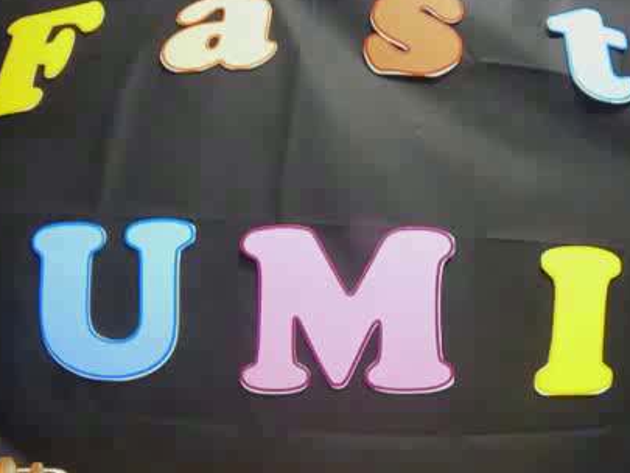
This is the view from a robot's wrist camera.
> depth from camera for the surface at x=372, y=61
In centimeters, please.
89.3 cm
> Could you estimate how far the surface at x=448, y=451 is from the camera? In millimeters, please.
743 mm
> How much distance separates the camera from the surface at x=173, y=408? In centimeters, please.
78.2 cm
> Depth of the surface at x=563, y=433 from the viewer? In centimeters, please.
74.2 cm
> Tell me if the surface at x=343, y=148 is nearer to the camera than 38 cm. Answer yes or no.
no
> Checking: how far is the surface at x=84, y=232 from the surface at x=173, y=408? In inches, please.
15.1 in
